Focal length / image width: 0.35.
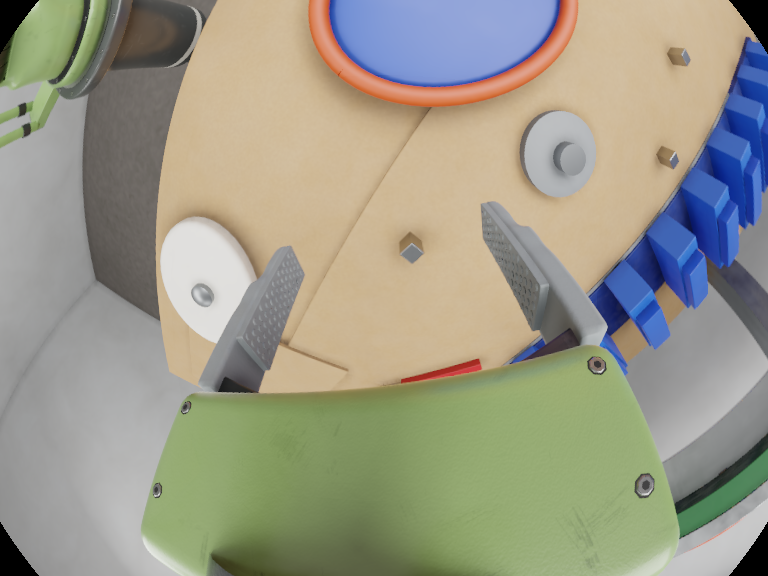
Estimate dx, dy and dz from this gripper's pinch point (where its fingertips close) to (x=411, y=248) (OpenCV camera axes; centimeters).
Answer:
(3.4, -2.5, 19.9)

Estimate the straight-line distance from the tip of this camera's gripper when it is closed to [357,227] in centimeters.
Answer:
22.9

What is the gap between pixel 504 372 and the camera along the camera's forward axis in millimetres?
45

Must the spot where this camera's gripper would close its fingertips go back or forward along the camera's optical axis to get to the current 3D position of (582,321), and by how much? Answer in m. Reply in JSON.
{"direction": "back", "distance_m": 0.085}

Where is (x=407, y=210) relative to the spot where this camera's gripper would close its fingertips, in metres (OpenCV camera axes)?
(0.030, -0.076, 0.203)

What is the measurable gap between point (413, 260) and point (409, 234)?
36mm

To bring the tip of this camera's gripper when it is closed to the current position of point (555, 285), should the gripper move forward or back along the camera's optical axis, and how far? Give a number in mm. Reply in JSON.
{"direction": "back", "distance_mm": 72}

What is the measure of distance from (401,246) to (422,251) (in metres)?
0.03

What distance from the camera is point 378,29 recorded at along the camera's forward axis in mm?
184

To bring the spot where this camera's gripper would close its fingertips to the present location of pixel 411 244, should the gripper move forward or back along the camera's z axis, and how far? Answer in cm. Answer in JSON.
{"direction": "forward", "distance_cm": 19.5}

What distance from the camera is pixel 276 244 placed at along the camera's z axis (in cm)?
38.9

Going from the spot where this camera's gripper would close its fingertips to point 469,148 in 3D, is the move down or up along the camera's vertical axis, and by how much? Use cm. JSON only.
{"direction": "up", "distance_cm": 14.5}

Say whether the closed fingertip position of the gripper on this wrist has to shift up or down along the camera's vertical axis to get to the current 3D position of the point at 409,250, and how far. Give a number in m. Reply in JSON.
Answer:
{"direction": "up", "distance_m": 0.022}

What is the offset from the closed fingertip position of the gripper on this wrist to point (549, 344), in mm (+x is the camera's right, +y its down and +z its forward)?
(43, 41, -83)

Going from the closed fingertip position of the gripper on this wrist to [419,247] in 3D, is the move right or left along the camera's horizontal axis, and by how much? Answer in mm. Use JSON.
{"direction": "right", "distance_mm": 45}

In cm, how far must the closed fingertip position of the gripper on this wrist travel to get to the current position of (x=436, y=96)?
18.4

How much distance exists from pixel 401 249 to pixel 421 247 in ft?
0.09

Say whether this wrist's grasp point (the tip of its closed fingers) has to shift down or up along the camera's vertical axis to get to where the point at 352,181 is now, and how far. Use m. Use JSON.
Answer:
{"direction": "up", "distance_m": 0.112}

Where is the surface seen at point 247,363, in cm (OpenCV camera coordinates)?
(-5.4, 3.0, 9.6)

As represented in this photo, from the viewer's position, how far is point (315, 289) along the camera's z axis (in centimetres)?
44.2
